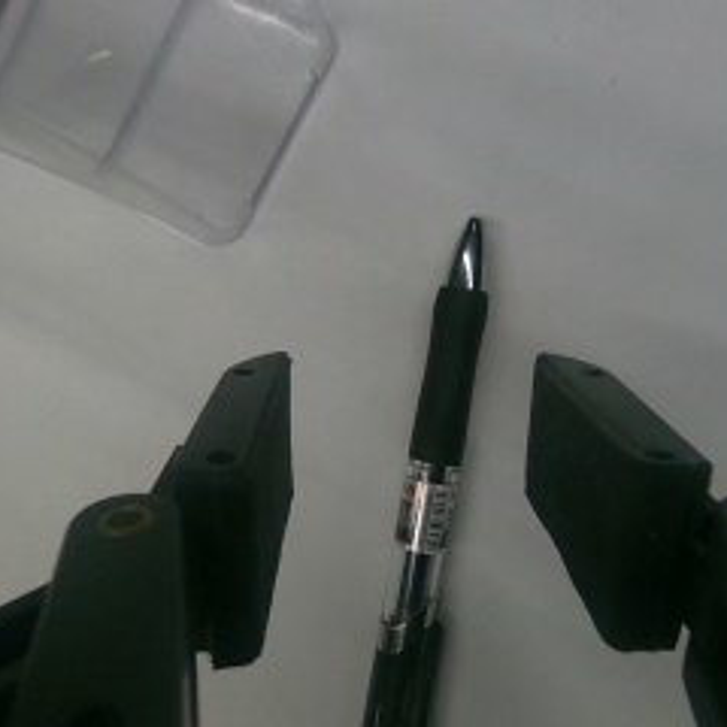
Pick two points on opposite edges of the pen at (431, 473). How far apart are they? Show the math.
Real size ≈ 1.1 cm
Endpoints: (406, 470), (454, 477)
Size in the image = sqrt((454 - 406)^2 + (477 - 470)^2) = 49 px
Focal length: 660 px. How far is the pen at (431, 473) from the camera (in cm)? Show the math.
Depth = focal length * real size / size in the image = 660 * 1.1 / 49 = 14.8 cm
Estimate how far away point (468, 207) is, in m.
0.151
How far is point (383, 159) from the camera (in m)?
0.156
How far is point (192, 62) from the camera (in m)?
0.167
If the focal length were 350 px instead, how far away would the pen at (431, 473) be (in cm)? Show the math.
Depth = focal length * real size / size in the image = 350 * 1.1 / 49 = 7.9 cm
